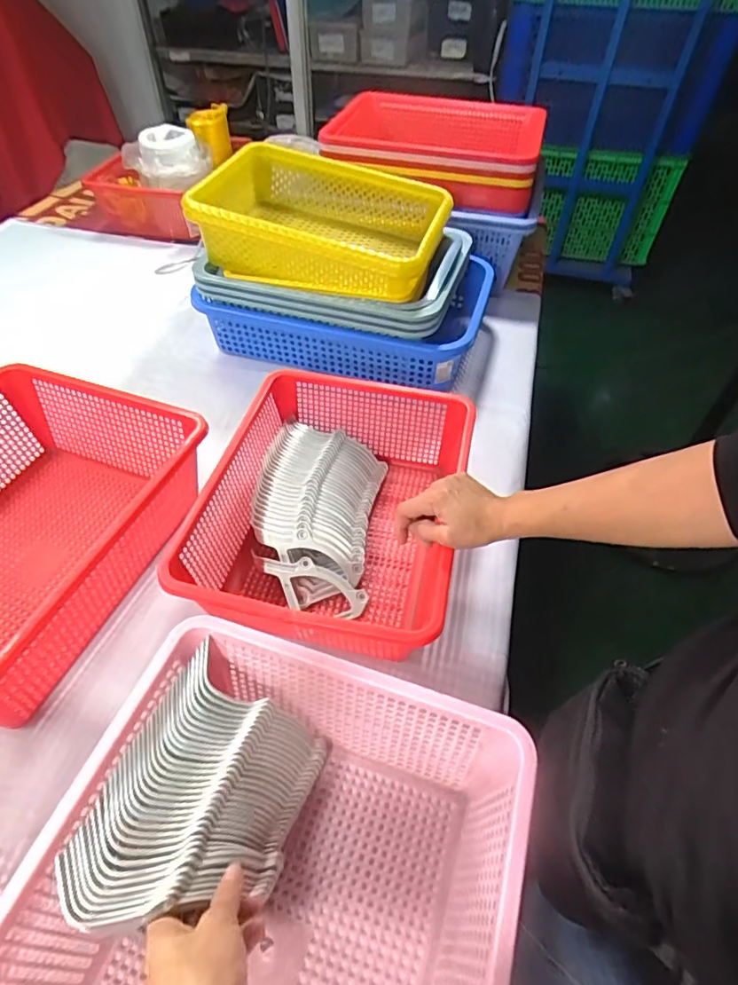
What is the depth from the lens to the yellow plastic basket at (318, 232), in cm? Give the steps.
Edges: (182, 196), (433, 258)
Real size across the view ≈ 40.7 cm
Apparent size = √((433 − 182)² + (258 − 196)²) = 259 px
Focal length ≈ 540 px
Depth = focal length × real size ÷ apparent size = 540 × 40.7 ÷ 259 = 84.9 cm
